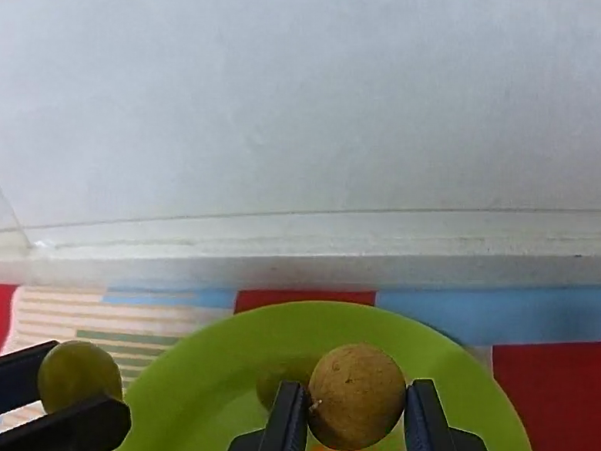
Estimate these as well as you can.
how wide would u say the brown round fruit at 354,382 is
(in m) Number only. 0.023
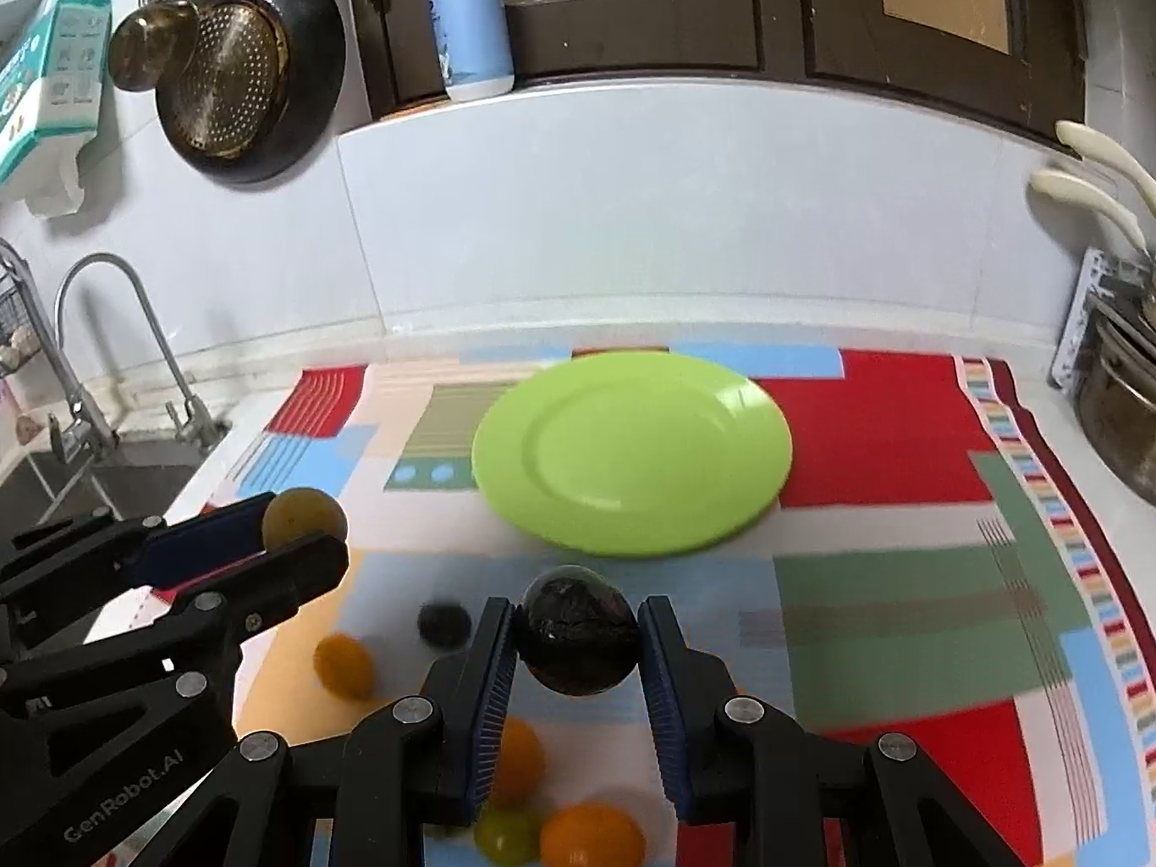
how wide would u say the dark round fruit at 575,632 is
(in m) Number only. 0.025
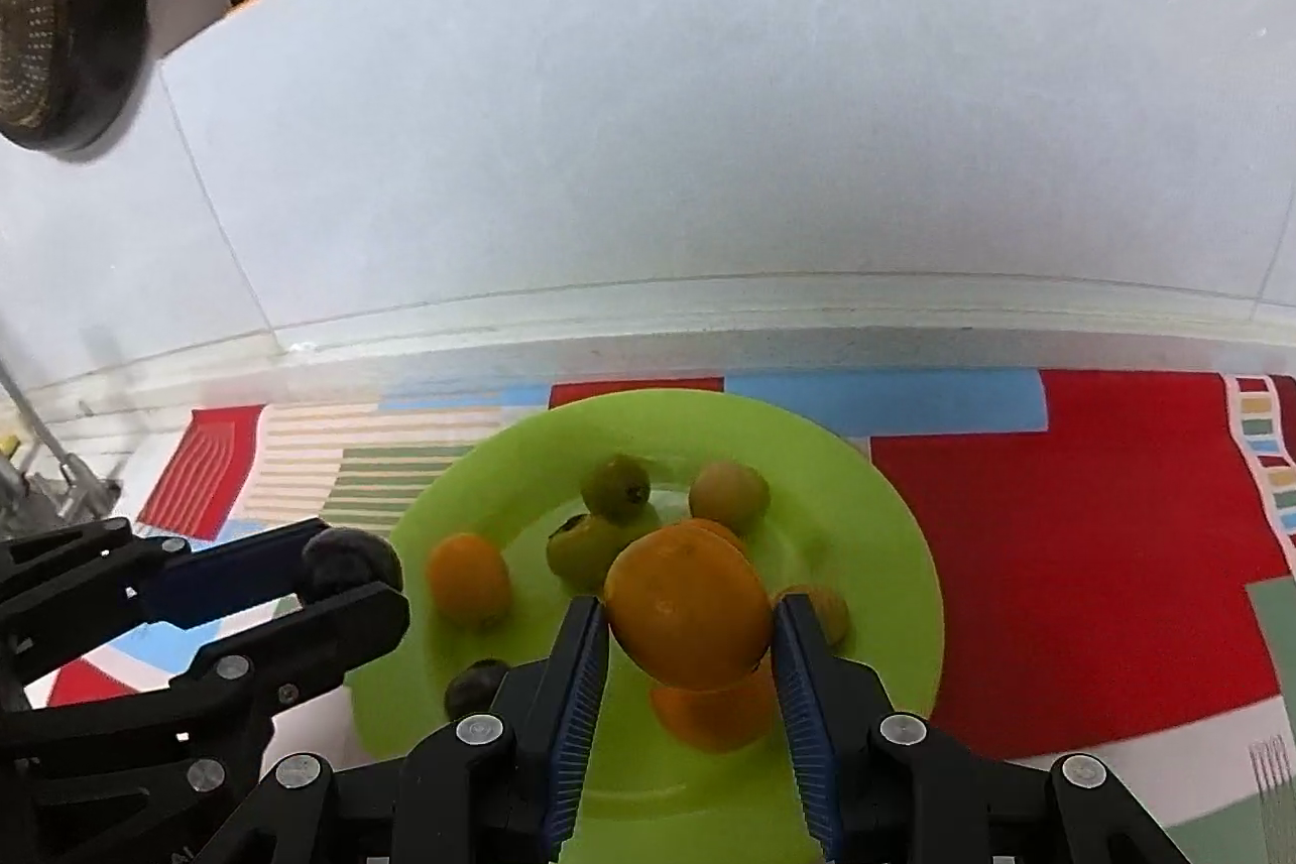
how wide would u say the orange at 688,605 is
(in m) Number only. 0.031
